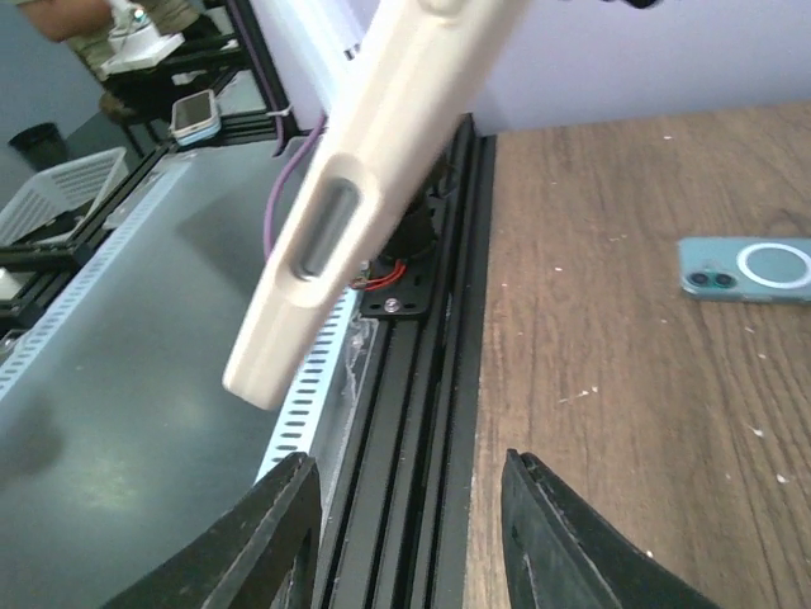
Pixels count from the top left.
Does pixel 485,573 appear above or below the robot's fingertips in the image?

below

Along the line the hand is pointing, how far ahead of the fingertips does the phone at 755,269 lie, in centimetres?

32.7 centimetres

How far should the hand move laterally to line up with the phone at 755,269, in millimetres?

right by 298 millimetres

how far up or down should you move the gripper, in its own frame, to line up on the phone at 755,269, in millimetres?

down by 80 millimetres

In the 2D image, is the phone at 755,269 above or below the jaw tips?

above

